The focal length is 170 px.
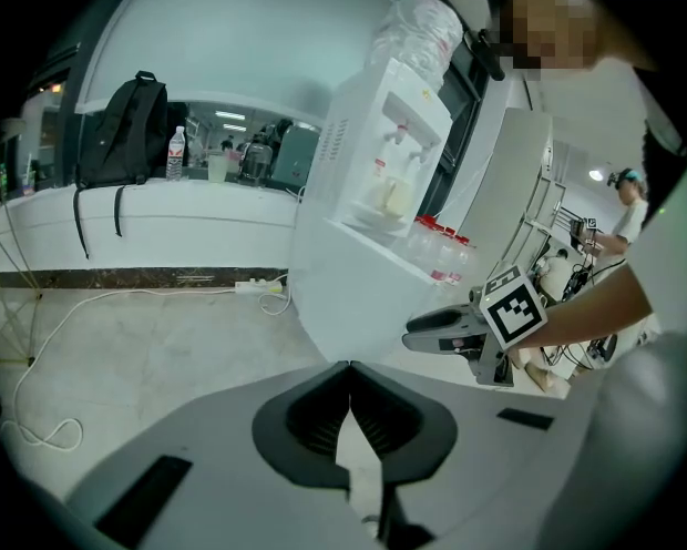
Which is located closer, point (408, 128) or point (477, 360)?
point (477, 360)

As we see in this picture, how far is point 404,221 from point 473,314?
1.157ft

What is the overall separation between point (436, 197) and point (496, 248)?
731 mm

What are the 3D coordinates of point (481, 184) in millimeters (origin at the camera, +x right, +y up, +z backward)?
(1154, 765, -1065)

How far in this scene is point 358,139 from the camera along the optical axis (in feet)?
1.019

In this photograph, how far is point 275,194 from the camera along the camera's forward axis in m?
0.562

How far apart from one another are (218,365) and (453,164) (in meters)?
2.003

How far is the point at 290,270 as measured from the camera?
0.676m

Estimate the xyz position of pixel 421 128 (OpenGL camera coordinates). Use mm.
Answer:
(215, 410, -352)

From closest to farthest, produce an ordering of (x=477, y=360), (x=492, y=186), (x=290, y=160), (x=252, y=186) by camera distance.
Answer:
(x=477, y=360) < (x=252, y=186) < (x=290, y=160) < (x=492, y=186)

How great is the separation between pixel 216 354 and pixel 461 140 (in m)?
2.166

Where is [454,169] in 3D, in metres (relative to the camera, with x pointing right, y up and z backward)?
(1.014, 0.975, -1.214)

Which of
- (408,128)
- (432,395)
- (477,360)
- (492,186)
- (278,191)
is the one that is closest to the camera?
(432,395)

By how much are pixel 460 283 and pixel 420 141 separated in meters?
1.144

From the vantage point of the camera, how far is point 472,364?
191 millimetres

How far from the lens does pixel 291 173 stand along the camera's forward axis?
2.973 feet

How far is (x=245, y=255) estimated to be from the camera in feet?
1.955

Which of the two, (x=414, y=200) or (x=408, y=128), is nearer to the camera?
(x=408, y=128)

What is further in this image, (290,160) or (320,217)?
(290,160)

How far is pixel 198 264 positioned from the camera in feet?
1.696

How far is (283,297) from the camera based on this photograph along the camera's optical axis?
0.672 meters

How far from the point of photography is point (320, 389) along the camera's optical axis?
0.075 metres

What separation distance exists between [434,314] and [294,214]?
0.576 meters
